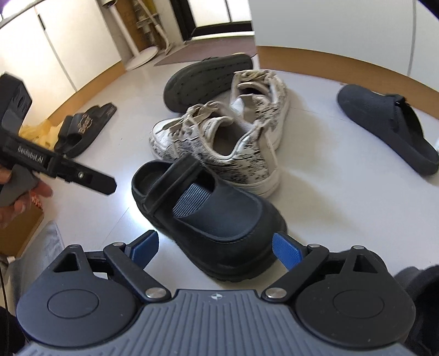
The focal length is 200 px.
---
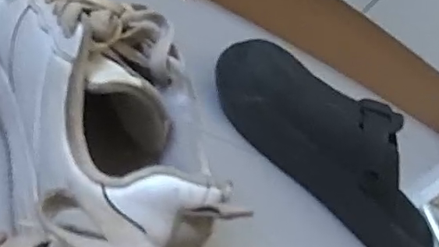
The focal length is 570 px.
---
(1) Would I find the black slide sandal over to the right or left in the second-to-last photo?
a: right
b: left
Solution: b: left
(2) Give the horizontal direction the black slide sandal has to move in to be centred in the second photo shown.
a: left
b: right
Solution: a: left
